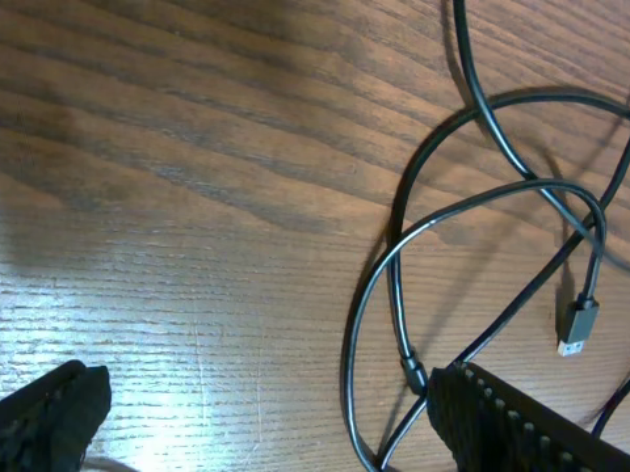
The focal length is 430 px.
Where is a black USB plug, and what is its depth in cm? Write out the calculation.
Location: (576, 323)
Edge pixels: (562, 354), (590, 298)
Size in the image = √((590 − 562)² + (354 − 298)²) = 63 px
Real size ≈ 3.8 cm
Depth = focal length × real size / size in the image = 430 × 3.8 / 63 = 25.9 cm
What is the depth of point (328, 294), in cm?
18.5
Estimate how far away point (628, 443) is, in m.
0.31
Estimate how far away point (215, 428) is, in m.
0.18
